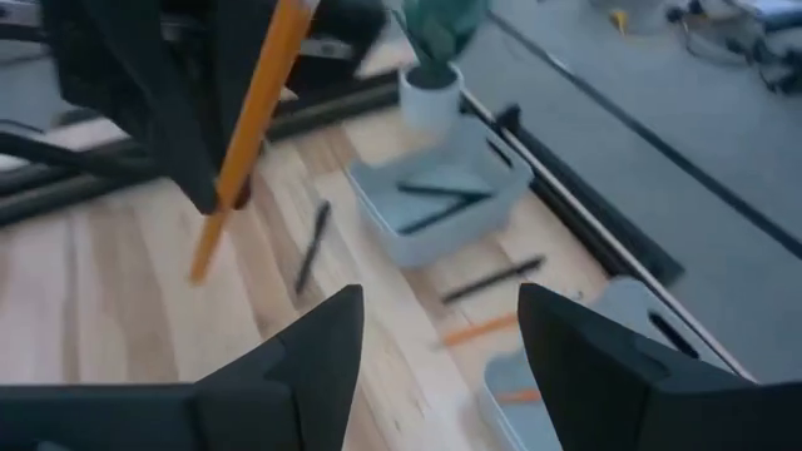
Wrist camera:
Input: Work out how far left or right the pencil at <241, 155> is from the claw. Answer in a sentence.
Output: The off-center distance of the pencil at <241, 155> from the gripper centerline is 0.056m left.
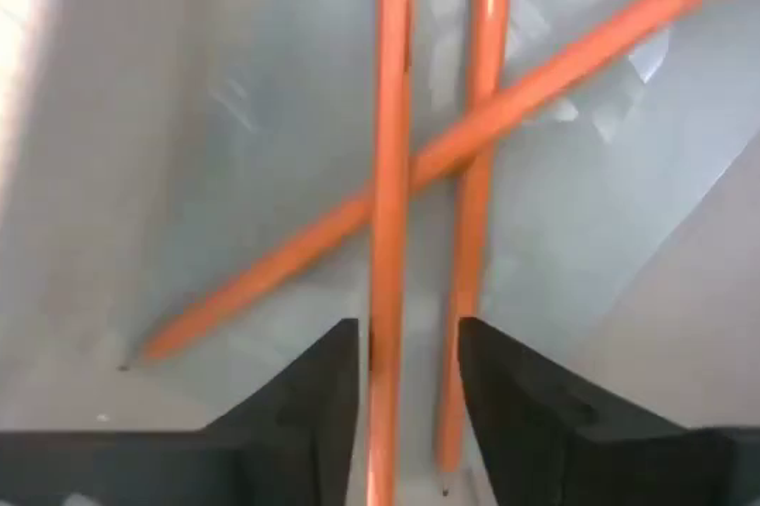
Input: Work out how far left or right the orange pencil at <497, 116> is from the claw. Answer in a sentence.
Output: The off-center distance of the orange pencil at <497, 116> from the gripper centerline is 0.017m right.
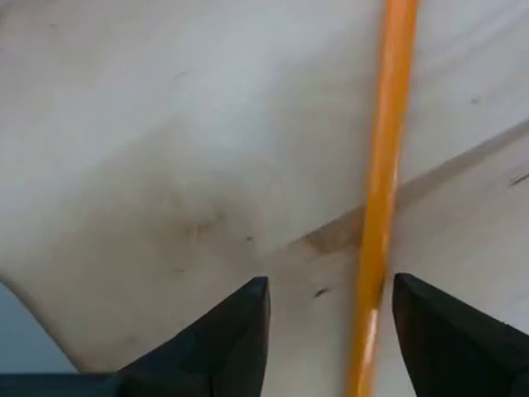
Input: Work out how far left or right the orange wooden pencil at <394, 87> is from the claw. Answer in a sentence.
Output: The off-center distance of the orange wooden pencil at <394, 87> from the gripper centerline is 0.014m right.
